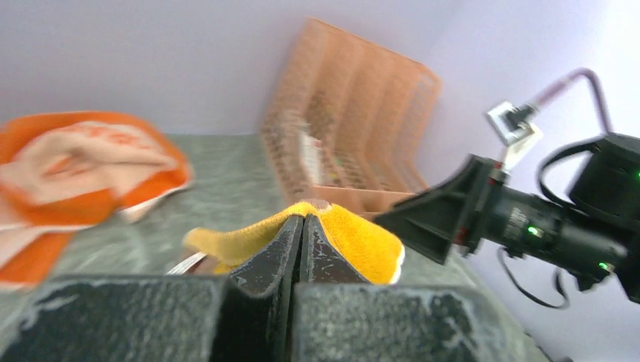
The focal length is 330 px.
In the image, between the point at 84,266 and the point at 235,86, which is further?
the point at 235,86

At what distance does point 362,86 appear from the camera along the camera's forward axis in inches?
27.82

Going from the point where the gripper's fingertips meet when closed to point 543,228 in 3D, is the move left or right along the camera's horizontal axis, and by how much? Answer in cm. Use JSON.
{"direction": "right", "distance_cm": 18.9}

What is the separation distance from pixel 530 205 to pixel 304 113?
1.491ft

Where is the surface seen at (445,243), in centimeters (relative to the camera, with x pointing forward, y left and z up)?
(29.7, -11.6, -5.6)

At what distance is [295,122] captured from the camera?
642 millimetres

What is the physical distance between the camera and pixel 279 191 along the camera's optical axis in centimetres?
60.6

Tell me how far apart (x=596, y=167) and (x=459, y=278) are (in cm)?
46.4

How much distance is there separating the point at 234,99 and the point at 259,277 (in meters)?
0.621

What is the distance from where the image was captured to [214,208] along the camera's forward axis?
1.674ft

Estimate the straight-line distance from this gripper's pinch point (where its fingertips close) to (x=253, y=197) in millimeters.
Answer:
430

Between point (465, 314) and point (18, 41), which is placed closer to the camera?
point (465, 314)

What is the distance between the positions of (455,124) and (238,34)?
1.810 ft

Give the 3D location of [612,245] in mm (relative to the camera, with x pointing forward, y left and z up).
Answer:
(248, -226, -48)

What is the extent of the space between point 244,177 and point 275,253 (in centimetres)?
51.0

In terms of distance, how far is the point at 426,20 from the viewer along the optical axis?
0.757 metres

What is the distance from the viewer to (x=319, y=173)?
626mm

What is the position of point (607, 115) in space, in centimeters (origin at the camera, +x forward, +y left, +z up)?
(58.7, -52.7, 12.3)

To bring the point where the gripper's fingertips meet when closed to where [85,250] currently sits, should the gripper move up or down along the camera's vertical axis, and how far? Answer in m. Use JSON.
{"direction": "down", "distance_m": 0.063}

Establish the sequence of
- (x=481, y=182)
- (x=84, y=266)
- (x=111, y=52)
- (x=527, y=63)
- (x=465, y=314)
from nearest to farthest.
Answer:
(x=465, y=314) < (x=481, y=182) < (x=84, y=266) < (x=111, y=52) < (x=527, y=63)

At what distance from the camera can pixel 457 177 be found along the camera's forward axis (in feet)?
0.935

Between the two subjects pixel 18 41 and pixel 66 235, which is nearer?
pixel 66 235

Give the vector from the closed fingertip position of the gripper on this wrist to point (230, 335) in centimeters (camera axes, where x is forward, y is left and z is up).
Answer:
(-11.2, 0.4, 0.0)

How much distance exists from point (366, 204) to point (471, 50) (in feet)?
1.607

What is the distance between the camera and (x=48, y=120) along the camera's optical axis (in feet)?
1.463

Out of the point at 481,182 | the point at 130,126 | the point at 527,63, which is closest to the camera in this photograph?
the point at 481,182

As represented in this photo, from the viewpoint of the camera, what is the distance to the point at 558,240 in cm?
25.8
